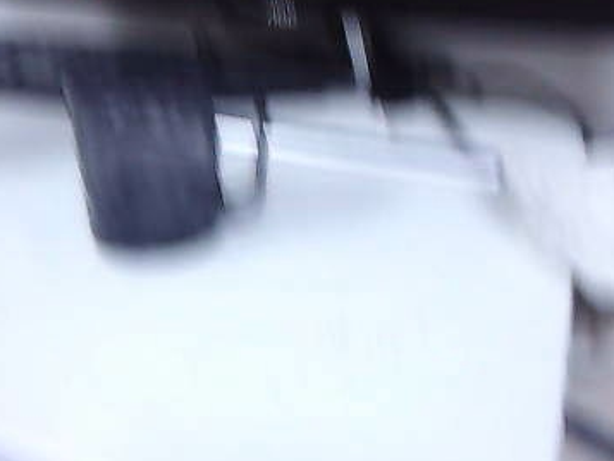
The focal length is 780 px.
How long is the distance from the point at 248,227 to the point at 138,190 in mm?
71

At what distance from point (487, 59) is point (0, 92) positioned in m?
0.392

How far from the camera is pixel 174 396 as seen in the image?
0.317m

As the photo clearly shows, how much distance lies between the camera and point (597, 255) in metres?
0.401

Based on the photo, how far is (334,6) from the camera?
536 mm

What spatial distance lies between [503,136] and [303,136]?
139mm

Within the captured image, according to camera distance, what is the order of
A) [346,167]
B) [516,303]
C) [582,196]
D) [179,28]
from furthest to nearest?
1. [179,28]
2. [346,167]
3. [582,196]
4. [516,303]

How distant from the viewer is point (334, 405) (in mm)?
310

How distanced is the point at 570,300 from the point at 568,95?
0.280 metres

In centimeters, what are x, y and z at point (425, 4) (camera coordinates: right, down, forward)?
(7.9, -15.0, 51.3)

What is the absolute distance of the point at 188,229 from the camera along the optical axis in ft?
1.364

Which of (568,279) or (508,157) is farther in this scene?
(508,157)

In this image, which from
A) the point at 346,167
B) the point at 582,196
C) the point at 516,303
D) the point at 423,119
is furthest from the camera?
the point at 423,119

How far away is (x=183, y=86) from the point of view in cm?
38.7

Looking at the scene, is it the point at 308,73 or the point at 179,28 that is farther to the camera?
the point at 179,28

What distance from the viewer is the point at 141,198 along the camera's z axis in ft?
1.306

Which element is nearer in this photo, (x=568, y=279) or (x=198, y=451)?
(x=198, y=451)

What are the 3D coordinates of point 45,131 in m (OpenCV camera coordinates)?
(-0.192, -0.073, 0.571)

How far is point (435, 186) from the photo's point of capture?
1.568 feet

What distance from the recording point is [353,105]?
60.5 centimetres

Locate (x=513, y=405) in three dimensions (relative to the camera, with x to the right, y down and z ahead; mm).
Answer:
(81, 68, 310)

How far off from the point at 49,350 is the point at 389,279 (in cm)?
16.2

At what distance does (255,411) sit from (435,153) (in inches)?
10.12
